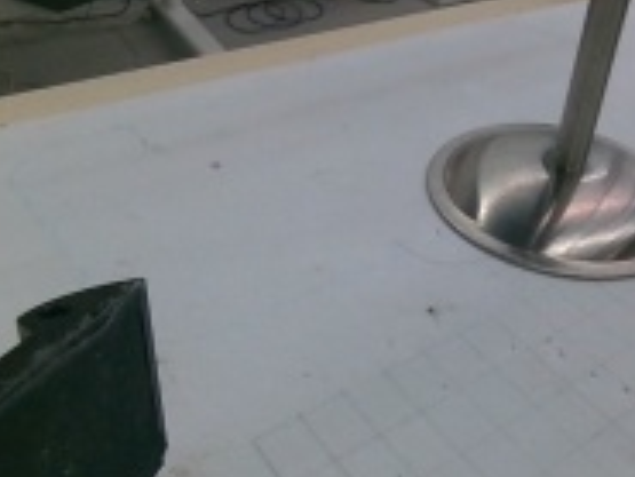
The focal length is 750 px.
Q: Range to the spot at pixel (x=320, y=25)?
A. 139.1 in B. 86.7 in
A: B
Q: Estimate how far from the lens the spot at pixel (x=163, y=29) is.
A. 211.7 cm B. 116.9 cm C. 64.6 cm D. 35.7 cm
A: A
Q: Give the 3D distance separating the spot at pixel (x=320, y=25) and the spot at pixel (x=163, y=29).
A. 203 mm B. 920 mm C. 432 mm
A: C
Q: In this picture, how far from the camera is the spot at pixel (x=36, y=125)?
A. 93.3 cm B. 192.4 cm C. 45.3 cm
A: C
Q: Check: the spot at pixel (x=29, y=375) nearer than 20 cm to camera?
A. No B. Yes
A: B
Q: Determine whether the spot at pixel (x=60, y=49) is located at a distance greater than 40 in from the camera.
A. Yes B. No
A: A
